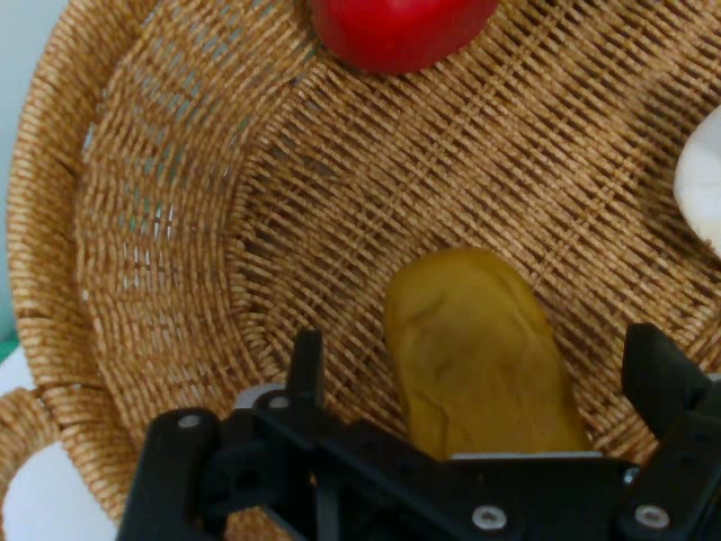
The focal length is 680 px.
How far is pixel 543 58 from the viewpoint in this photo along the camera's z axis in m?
0.262

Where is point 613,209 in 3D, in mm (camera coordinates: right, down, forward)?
(91, -22, 247)

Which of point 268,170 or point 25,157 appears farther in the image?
point 268,170

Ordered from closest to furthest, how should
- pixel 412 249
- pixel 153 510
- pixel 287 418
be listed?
pixel 153 510, pixel 287 418, pixel 412 249

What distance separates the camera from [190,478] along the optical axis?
0.367 ft

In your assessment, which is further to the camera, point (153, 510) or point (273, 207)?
point (273, 207)

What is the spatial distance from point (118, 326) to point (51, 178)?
5.0cm

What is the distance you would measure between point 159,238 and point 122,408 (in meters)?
0.068

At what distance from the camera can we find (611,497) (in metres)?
0.109

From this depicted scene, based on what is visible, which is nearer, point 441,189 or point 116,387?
point 116,387

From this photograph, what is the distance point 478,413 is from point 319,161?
12.5cm

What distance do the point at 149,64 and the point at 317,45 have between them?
0.221 feet

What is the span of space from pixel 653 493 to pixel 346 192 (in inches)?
7.02

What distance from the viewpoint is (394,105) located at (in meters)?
0.266

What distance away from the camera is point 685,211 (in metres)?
0.220

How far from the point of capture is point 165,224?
0.810 feet

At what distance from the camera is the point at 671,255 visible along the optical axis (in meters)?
0.241

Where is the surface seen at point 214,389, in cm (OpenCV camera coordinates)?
(-5.0, 4.1, 23.5)

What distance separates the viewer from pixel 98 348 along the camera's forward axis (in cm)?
21.0

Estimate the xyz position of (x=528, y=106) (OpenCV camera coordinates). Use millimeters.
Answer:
(64, -62, 260)

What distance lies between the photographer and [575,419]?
0.182 m

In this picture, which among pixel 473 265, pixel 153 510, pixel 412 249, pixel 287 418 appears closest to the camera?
pixel 153 510

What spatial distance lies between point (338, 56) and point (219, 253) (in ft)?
0.277
